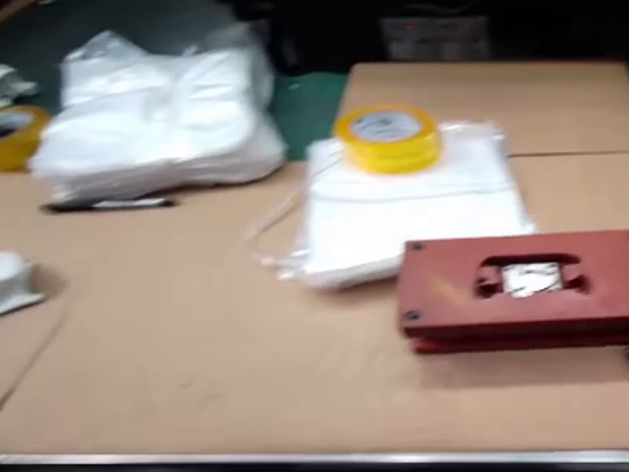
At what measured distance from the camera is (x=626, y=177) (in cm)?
50.7

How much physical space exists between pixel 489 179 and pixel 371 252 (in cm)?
17.8

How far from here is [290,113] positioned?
2.504ft

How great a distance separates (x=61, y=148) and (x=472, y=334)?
0.52 meters

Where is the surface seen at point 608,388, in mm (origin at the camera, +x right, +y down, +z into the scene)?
(210, 149, 325)

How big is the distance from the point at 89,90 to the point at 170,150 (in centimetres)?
22.7

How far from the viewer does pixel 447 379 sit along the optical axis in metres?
0.38

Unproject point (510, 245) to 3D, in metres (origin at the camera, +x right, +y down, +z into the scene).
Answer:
(0.151, 0.005, 0.397)

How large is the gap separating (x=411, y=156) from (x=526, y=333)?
335 mm

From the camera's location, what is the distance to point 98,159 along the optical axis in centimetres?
66.1

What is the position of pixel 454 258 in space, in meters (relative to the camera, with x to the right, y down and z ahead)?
(0.106, 0.020, 0.403)

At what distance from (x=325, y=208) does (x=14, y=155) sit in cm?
42.1

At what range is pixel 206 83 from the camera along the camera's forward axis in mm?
720

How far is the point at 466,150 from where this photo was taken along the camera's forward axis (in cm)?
59.9

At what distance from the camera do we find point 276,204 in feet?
1.98

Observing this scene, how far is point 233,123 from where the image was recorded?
64.9cm

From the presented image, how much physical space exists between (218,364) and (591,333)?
0.30 meters

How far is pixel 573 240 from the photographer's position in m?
0.38
